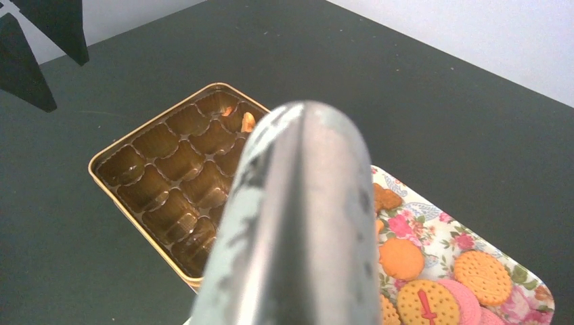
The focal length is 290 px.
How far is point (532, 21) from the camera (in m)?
0.430
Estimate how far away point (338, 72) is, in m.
0.478
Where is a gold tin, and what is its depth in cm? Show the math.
Position in the image: (164, 170)
Endpoints: (138, 229), (246, 133)
Size in pixels = sqrt((246 - 138)**2 + (229 - 133)**2) = 144 px
True size ~ 14.1 cm
Depth = focal length * true size / size in pixels = 290 * 14.1 / 144 = 28.4 cm
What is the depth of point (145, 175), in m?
0.295
